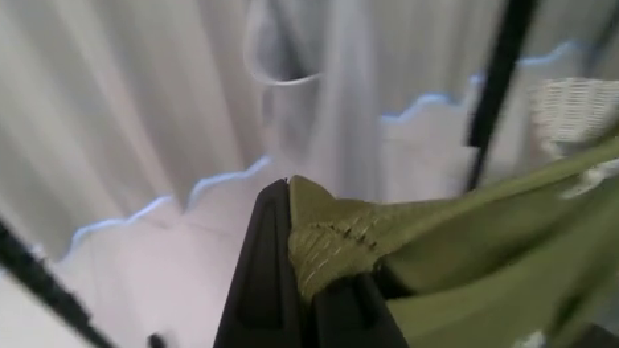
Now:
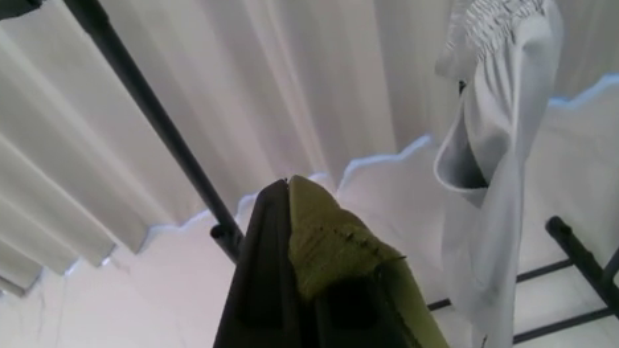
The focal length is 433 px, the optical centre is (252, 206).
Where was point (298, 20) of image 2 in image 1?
[115, 13]
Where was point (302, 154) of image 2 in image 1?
[140, 172]
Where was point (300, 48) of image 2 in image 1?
[123, 46]
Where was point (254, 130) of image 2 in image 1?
[81, 145]
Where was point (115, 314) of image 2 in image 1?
out of view
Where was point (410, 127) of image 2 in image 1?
[255, 143]
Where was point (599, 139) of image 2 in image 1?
[424, 148]
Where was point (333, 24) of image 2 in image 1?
[157, 22]
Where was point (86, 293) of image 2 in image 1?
out of view
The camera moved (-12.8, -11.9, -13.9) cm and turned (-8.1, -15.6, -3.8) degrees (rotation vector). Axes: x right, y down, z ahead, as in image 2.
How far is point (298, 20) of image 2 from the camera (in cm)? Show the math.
In image 1: (115, 13)
Lens distortion: small
Without the rotation = (115, 13) rotated by (8.1, 15.6, 3.8) degrees = (247, -60)
Parallax in y = -60 - 20 = -80 px
Pixels from centre = -60 - 206 = -266 px
Depth = (focal length × move down - pixels from centre × move ahead) / parallax = (433 × (-11.9) - (-266) × (-13.9)) / (-80) = (-5152.7 - 3697.4) / (-80) = -8850.1 / (-80) = 110.6 cm
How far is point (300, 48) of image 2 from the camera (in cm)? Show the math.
In image 1: (123, 46)
Lens distortion: small
Without the rotation = (123, 46) rotated by (8.1, 15.6, 3.8) degrees = (253, -25)
Parallax in y = -25 - 48 = -73 px
Pixels from centre = -25 - 206 = -231 px
Depth = (focal length × move down - pixels from centre × move ahead) / parallax = (433 × (-11.9) - (-231) × (-13.9)) / (-73) = (-5152.7 - 3210.9) / (-73) = -8363.6 / (-73) = 114.6 cm
